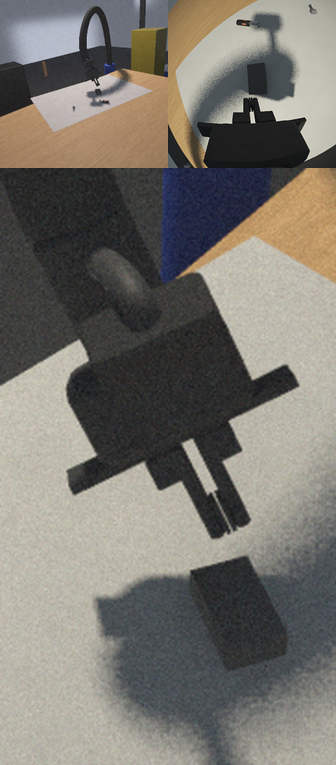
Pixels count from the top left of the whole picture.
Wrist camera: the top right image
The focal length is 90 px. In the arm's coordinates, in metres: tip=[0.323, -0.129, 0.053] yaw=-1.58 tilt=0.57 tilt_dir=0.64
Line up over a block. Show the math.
Block: at (257, 79)
Where the gripper would land: (255, 98)
Error right in the image ≈ 0.009 m
Error up in the image ≈ 0.034 m
Image right, in the arm's axes = (cos(yaw), sin(yaw)) = (cos(-1.58), sin(-1.58)) = (-0.009, -1.000)
Image up, in the arm's axes = (-sin(yaw), cos(yaw)) = (1.000, -0.009)
Move = error right · image right + error up · image up = 0.009 · (-0.009, -1.000) + 0.034 · (1.000, -0.009) = (0.034, -0.009) m
Target = tip + move = (0.323, -0.129) + (0.034, -0.009) = (0.357, -0.138) m
Length of the move = √(0.034² + (-0.009)²) = 0.035 m
Lined up already (within 0.02 m)? 0.035 ≥ 0.02, so no
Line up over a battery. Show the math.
Battery: at (248, 23)
Where the gripper would land: (255, 98)
Error right in the image ≈ -0.005 m
Error up in the image ≈ 0.150 m
Image right, in the arm's axes = (cos(yaw), sin(yaw)) = (cos(-1.58), sin(-1.58)) = (-0.009, -1.000)
Image up, in the arm's axes = (-sin(yaw), cos(yaw)) = (1.000, -0.009)
Move = error right · image right + error up · image up = -0.005 · (-0.009, -1.000) + 0.150 · (1.000, -0.009) = (0.150, 0.004) m
Target = tip + move = (0.323, -0.129) + (0.150, 0.004) = (0.473, -0.125) m
Length of the move = √(0.150² + 0.004²) = 0.150 m
Lined up already (within 0.02 m)? 0.150 ≥ 0.02, so no
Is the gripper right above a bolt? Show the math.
Bolt: at (313, 10)
Where the gripper would land: (255, 98)
Error right in the image ≈ 0.140 m
Error up in the image ≈ 0.176 m
Image right, in the arm's axes = (cos(yaw), sin(yaw)) = (cos(-1.58), sin(-1.58)) = (-0.009, -1.000)
Image up, in the arm's axes = (-sin(yaw), cos(yaw)) = (1.000, -0.009)
Move = error right · image right + error up · image up = 0.140 · (-0.009, -1.000) + 0.176 · (1.000, -0.009) = (0.175, -0.142) m
Target = tip + move = (0.323, -0.129) + (0.175, -0.142) = (0.498, -0.271) m
Length of the move = √(0.175² + (-0.142)²) = 0.225 m
Lined up (within 0.02 m)? 0.225 ≥ 0.02, so no
